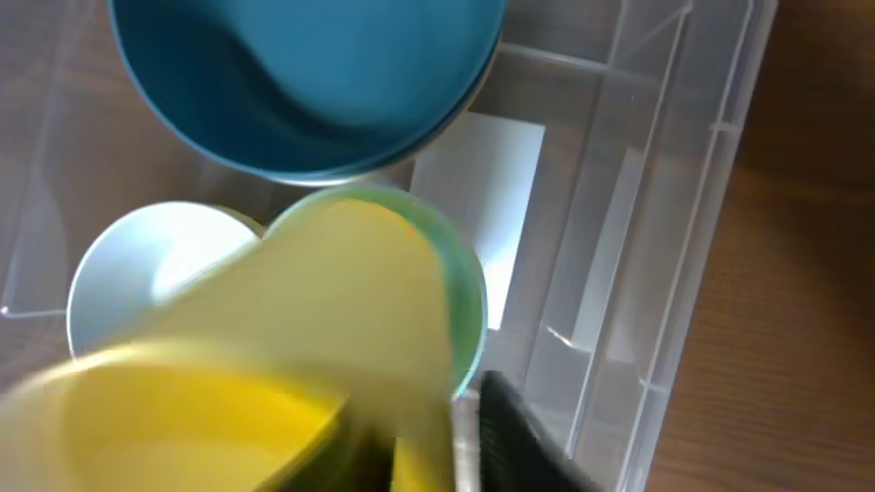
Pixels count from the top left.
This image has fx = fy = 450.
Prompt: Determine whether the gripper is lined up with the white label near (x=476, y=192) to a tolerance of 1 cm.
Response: No

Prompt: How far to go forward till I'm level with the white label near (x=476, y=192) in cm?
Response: Roughly 18.4 cm

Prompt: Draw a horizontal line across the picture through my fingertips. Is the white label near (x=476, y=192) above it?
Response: Yes

